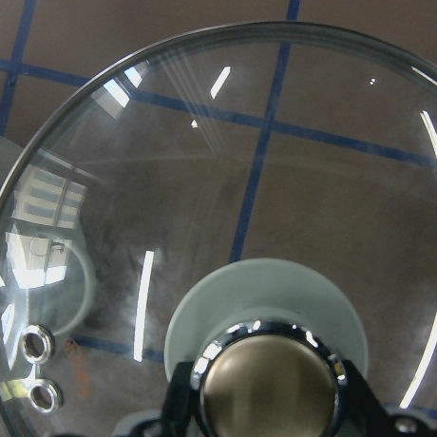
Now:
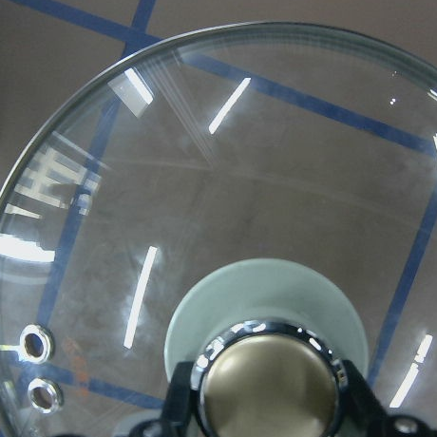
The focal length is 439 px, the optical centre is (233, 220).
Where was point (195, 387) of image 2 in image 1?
moved
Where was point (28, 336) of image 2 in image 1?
moved
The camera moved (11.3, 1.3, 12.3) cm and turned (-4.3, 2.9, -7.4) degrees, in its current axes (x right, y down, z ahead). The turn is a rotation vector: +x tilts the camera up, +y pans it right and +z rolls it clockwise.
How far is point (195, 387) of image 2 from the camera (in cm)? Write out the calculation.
Match in image 1: it moved, so can't triangulate
Depth ~ 13.8 cm
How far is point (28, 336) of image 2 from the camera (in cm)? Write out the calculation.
Match in image 1: it moved, so can't triangulate
Depth ~ 20.2 cm
